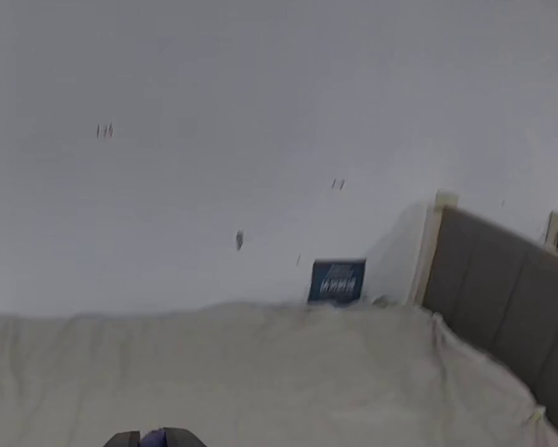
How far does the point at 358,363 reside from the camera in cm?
73.0

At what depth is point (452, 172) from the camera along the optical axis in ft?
3.69

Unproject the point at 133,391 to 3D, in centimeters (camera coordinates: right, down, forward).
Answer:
(-24.8, 30.1, 55.3)

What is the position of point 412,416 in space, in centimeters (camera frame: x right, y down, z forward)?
(26.8, 32.7, 57.8)

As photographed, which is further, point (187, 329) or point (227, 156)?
point (227, 156)

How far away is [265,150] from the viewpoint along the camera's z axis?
91.7 cm

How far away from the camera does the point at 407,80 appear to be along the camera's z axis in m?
1.00

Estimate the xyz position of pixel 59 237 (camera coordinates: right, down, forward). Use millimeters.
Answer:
(-552, 24, 790)

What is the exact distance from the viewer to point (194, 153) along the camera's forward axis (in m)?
0.86

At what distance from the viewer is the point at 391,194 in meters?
1.07

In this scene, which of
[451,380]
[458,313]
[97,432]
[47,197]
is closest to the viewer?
[97,432]

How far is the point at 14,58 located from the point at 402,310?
47.92 inches

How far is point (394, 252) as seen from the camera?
1123mm

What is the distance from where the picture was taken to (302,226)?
1001 millimetres

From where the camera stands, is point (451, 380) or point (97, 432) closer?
point (97, 432)

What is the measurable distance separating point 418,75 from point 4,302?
137.7 centimetres

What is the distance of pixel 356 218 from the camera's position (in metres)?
1.05

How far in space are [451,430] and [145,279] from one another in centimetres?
79.4

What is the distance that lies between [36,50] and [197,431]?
906mm

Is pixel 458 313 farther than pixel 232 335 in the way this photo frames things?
Yes

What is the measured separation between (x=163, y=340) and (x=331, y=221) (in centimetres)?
56.3

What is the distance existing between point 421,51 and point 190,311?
101.9 cm

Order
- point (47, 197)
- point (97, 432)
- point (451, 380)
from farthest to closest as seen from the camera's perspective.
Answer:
1. point (47, 197)
2. point (451, 380)
3. point (97, 432)
